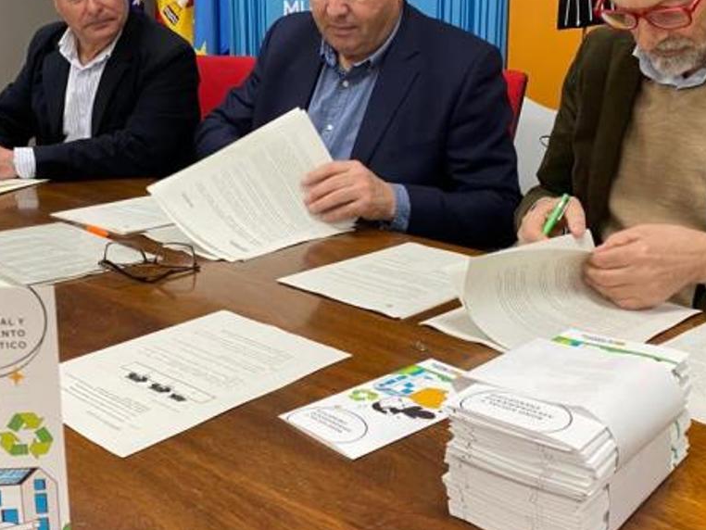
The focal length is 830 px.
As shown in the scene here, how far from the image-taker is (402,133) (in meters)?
1.74

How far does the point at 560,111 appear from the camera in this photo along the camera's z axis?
1.55 meters

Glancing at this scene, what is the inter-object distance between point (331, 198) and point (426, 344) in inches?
21.0

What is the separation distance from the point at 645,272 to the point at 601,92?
0.53m

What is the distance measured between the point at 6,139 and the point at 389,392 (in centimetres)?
191

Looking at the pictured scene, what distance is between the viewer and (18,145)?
240 cm

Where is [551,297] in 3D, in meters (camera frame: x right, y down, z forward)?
(0.24, 0.04, 1.03)

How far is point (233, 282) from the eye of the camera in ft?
3.78

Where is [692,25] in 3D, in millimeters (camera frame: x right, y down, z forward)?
(483, -341, 1184)

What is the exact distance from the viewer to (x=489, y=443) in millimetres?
593

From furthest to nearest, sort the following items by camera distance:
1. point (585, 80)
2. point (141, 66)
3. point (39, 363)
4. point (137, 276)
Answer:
point (141, 66)
point (585, 80)
point (137, 276)
point (39, 363)

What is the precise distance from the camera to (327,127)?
1883mm

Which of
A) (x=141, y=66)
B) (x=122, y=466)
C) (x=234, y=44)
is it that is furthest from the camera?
(x=234, y=44)

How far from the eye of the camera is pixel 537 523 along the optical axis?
574 mm

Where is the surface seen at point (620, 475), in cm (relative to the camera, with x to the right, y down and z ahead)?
(19, 15, 59)

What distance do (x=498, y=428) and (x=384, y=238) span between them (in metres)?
0.84

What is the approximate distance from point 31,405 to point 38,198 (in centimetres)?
134

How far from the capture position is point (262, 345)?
3.04ft

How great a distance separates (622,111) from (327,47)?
0.74 m

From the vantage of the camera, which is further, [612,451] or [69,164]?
[69,164]

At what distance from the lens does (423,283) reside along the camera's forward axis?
114 cm

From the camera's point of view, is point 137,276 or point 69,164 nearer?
point 137,276

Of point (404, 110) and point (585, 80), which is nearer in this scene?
point (585, 80)
